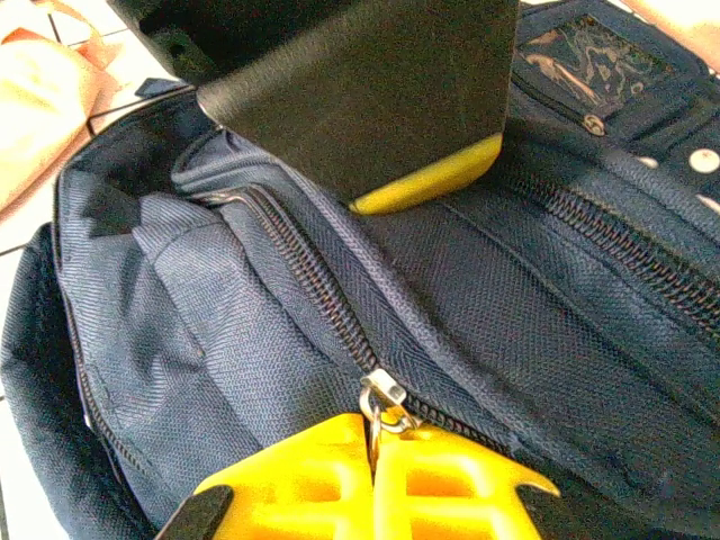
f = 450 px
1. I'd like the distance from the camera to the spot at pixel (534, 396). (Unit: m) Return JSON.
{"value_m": 0.085}
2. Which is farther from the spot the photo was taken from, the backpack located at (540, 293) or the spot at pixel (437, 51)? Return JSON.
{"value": "backpack located at (540, 293)"}
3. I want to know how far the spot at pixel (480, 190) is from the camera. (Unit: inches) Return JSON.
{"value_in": 4.4}
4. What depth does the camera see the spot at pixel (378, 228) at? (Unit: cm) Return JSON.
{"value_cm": 10.0}
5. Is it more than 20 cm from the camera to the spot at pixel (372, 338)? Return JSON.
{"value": false}
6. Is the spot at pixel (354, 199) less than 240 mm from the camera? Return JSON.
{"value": true}
